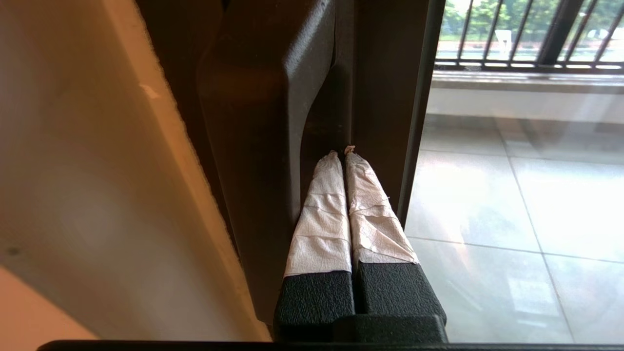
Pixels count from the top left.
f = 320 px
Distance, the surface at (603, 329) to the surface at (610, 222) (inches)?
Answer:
17.2 inches
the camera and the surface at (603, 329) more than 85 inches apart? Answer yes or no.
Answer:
No
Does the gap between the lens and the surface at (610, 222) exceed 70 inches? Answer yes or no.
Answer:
No
